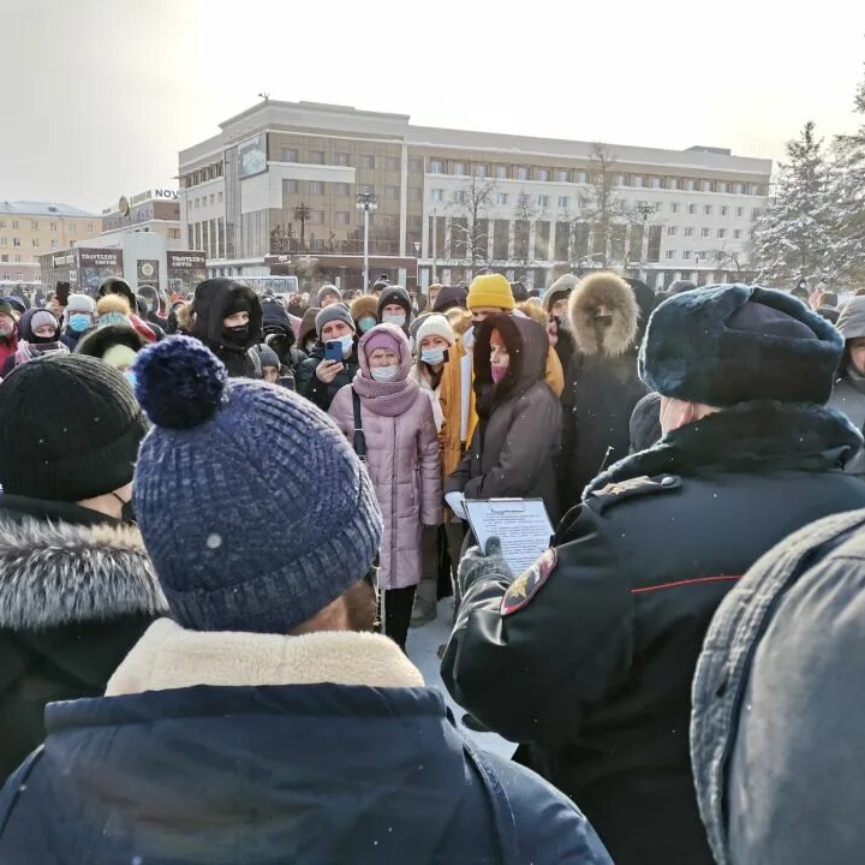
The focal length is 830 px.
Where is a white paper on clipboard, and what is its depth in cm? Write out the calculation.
Pixel: (512, 528)
Endpoints: (464, 503), (549, 546)
Apparent span = √((549 − 464)² + (546 − 503)²) = 95 px
True span ≈ 19.2 cm
Distance from the camera = focal length × true span ÷ apparent span = 830 × 19.2 ÷ 95 = 167.7 cm
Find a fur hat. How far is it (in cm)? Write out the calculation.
Pixel: (740, 347)
Endpoints: (644, 342), (841, 352)
Apparent span = √((841 − 644)² + (352 − 342)²) = 197 px
True span ≈ 26.2 cm
Distance from the camera = focal length × true span ÷ apparent span = 830 × 26.2 ÷ 197 = 110.4 cm
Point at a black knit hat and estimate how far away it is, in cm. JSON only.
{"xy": [70, 437], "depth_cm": 117.1}
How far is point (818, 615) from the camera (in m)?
0.595
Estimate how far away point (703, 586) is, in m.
1.005
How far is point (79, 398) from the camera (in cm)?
119.4
